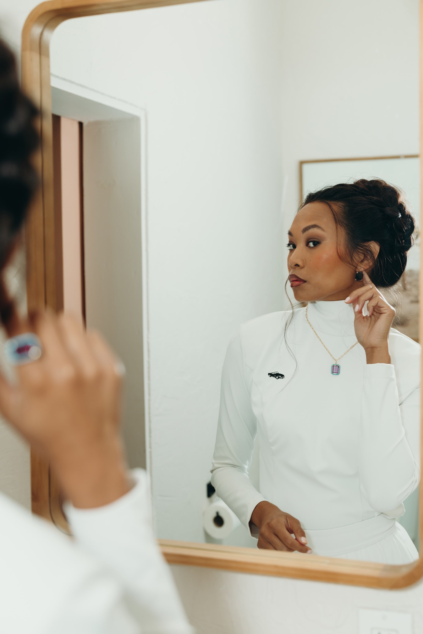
- Let's figure out how wide the large gemstone ring seen at column 23, row 348 is. (Unit: inches) Round it.
= 1
